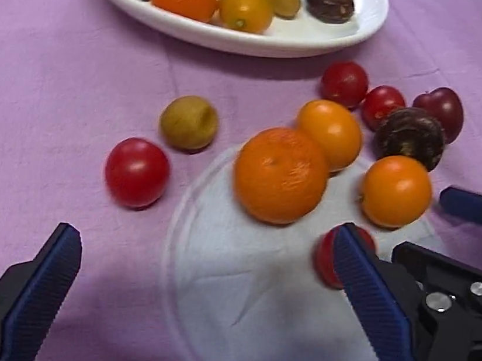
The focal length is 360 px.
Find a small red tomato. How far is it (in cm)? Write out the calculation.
Location: (138, 167)
Edge pixels: (125, 206), (147, 141)
Span in pixels = √((147 - 125)² + (206 - 141)²) = 69 px
Real span ≈ 3.0 cm
Depth = focal length × real span / span in pixels = 360 × 3.0 / 69 = 15.7 cm
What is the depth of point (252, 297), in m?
0.15
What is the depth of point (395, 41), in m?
0.28
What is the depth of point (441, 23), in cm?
31.6
